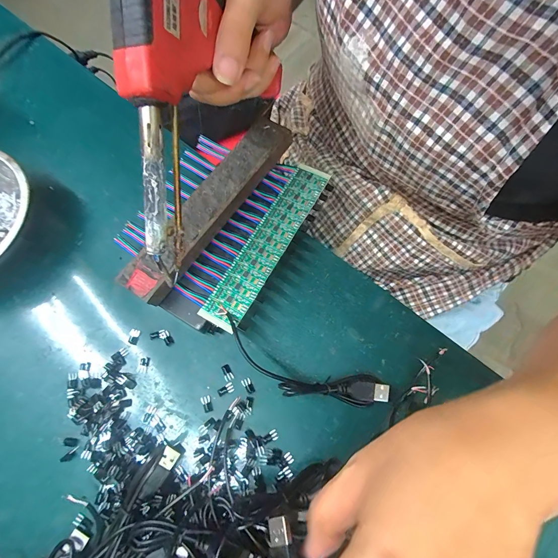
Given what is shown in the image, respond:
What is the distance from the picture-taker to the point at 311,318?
0.249 meters

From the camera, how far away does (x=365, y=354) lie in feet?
0.798

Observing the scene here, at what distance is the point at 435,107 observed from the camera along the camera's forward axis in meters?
0.183

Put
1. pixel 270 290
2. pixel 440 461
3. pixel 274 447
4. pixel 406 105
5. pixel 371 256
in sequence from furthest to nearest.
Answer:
pixel 371 256 → pixel 270 290 → pixel 274 447 → pixel 406 105 → pixel 440 461

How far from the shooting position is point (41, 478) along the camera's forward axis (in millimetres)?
213

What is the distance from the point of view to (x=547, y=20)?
137 mm

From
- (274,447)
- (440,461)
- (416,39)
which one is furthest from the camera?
(274,447)

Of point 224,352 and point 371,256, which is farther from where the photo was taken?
point 371,256

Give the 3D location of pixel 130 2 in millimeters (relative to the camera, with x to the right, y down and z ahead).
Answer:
(-72, -134, 148)

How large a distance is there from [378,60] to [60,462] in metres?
0.343

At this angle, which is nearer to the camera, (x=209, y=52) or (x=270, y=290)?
(x=209, y=52)

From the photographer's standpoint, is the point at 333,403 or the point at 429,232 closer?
the point at 333,403

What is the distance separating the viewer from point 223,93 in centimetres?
22.2

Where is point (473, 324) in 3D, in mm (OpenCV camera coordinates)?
(236, 55, 371)

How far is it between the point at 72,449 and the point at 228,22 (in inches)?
11.96

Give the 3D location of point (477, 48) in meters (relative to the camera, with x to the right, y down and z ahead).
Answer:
(0.100, -0.116, 0.153)

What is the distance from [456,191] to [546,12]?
3.79 inches

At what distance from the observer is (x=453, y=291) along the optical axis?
0.331 metres

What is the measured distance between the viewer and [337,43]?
21.2cm

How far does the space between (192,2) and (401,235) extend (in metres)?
0.235

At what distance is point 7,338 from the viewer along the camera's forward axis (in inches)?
9.64

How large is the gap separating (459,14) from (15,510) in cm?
39.9

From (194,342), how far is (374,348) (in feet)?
0.472
